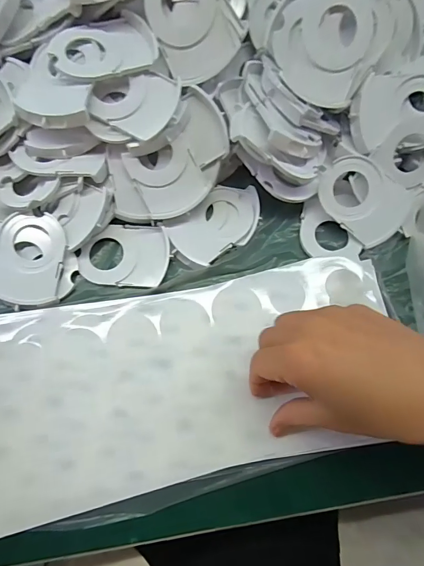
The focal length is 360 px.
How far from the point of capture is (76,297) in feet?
0.965

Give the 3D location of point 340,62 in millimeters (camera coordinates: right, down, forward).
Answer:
(99, -169, 300)

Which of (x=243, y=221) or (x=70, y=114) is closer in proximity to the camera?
(x=70, y=114)

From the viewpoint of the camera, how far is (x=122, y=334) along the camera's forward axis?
280 millimetres

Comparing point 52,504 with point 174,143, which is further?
point 174,143

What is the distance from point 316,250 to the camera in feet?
1.024

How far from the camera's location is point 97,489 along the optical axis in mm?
244

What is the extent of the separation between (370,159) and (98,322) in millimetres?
261

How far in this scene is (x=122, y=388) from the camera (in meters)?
0.266

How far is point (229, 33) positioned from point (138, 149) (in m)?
0.112

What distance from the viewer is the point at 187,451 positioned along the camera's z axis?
0.249 m

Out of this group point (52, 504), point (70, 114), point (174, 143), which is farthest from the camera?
point (174, 143)

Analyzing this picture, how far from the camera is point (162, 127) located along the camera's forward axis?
0.289 meters

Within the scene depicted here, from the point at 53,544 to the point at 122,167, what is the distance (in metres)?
0.284

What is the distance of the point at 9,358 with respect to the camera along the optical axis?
0.269 m

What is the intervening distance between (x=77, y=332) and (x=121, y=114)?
17.3cm

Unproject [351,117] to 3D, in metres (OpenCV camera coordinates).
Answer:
(0.115, -0.136, 0.317)

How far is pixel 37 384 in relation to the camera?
26.1 centimetres

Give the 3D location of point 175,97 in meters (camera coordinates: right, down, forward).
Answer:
(-0.029, -0.142, 0.292)

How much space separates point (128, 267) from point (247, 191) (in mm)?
125

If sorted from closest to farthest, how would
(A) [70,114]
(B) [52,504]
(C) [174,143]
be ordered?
(B) [52,504]
(A) [70,114]
(C) [174,143]

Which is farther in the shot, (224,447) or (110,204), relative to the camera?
(110,204)
